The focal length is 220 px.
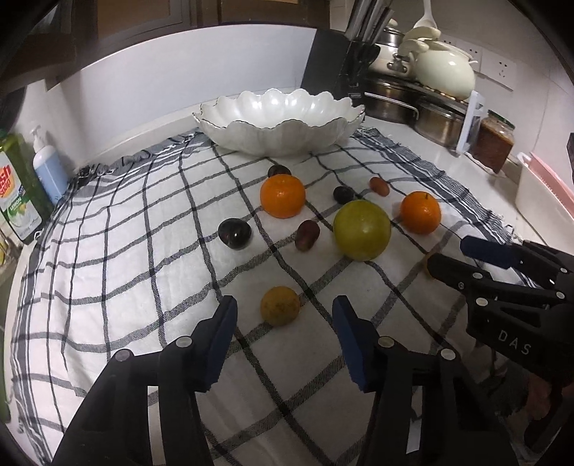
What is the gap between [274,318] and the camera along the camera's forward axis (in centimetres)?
13.6

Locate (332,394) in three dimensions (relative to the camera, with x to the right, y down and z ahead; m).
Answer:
(0.030, 0.093, 0.111)

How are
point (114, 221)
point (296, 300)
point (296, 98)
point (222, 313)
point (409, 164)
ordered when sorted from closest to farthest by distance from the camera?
point (222, 313)
point (296, 300)
point (114, 221)
point (409, 164)
point (296, 98)

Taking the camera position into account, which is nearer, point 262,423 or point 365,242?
point 262,423

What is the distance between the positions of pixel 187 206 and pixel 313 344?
199mm

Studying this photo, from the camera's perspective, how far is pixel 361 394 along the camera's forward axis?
109 mm

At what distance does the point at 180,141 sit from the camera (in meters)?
0.38

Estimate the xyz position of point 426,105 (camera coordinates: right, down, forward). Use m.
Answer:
(0.335, -0.327, 0.362)

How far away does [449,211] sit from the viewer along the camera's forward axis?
8.90 inches

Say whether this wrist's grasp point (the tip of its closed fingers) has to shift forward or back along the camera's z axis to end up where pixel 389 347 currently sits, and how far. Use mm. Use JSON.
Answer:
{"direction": "back", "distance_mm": 62}

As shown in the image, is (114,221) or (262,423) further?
(114,221)

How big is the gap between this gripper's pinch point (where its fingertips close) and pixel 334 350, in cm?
4.9

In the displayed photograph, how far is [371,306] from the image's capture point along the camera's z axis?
151 mm

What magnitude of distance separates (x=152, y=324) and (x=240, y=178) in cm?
20.1

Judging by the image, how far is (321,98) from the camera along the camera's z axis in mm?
387

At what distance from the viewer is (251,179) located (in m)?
0.27

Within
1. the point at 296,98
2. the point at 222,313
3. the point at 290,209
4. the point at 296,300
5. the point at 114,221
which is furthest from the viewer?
the point at 296,98

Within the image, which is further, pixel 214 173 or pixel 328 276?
pixel 214 173

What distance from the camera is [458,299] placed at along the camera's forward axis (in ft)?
0.48

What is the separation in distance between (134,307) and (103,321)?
0.04m

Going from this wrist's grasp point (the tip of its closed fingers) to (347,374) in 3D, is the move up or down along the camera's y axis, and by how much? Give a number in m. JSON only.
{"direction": "down", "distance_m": 0.049}

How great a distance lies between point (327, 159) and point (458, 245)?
211 millimetres

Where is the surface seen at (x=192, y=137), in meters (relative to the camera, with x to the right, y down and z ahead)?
(-0.186, -0.215, 0.384)

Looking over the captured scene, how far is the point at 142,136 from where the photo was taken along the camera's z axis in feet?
1.16

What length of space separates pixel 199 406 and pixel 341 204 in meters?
0.23

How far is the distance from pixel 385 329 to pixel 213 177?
0.864ft

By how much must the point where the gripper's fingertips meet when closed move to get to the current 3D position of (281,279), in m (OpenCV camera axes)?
(-0.002, -0.007, 0.039)
